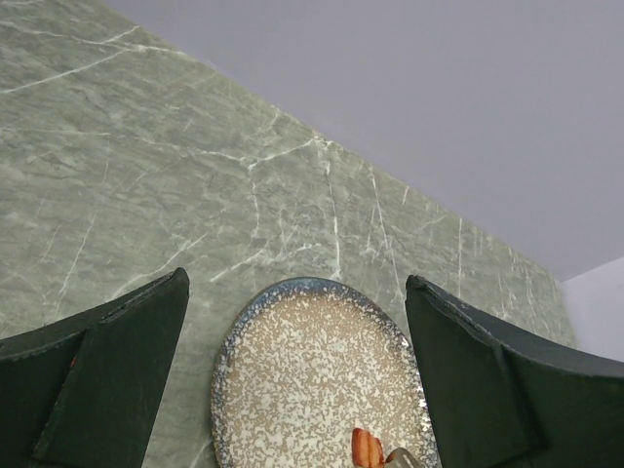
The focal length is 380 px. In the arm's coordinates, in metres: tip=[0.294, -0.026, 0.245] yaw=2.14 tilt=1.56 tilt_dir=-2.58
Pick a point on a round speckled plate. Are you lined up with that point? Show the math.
Round speckled plate: at (315, 365)
Going straight down, the gripper lands at: (143, 407)
Gap right in the image ~ 0.159 m
Gap up in the image ~ 0.065 m
Image right, in the arm's axes = (cos(yaw), sin(yaw)) = (cos(2.14), sin(2.14)) = (-0.539, 0.842)
Image up, in the arm's axes = (-sin(yaw), cos(yaw)) = (-0.842, -0.539)
Move = gap right * image right + gap up * image up = 0.159 * (-0.539, 0.842) + 0.065 * (-0.842, -0.539) = (-0.140, 0.099) m
New position = tip + move = (0.294, -0.026) + (-0.140, 0.099) = (0.154, 0.073) m
Distance to move = sqrt((-0.140)**2 + 0.099**2) = 0.171 m
Lined up (within 0.02 m)? 0.171 >= 0.02, so no
